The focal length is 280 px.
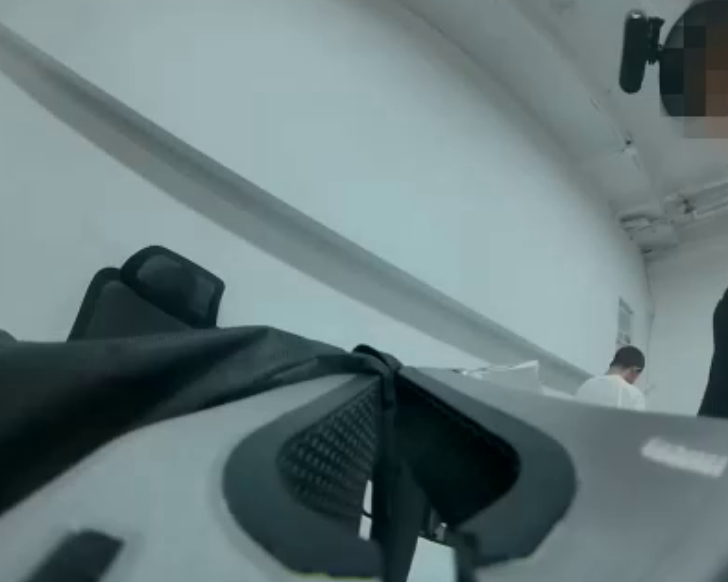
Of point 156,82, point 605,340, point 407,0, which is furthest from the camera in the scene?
point 605,340

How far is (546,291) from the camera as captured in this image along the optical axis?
1419mm

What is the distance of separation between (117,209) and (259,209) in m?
0.545

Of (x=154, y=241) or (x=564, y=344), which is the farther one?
(x=564, y=344)

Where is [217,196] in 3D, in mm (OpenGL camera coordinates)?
(-567, 343, -956)

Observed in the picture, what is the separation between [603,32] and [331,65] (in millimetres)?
1716

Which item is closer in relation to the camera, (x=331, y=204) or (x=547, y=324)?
(x=331, y=204)

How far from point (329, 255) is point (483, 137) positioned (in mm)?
1101

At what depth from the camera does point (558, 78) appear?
4.053 ft

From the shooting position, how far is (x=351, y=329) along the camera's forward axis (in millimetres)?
1137

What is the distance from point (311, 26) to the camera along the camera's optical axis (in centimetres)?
96.7

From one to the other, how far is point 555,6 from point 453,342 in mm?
2081

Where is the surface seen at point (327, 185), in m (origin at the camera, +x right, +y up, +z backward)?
(-0.135, 0.382, -0.964)

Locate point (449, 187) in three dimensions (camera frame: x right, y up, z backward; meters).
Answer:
(0.401, 0.473, -1.192)

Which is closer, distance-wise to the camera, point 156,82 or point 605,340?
point 156,82

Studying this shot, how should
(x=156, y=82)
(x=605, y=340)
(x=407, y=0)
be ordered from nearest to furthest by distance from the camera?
(x=156, y=82)
(x=407, y=0)
(x=605, y=340)

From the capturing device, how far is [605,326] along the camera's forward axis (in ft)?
5.627

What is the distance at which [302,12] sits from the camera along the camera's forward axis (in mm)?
951

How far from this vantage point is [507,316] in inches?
49.91

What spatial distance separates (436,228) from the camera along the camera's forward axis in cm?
114.1

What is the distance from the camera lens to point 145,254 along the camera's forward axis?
765 millimetres

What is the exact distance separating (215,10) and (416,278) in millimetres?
1523

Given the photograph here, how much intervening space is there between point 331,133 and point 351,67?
42.7 centimetres
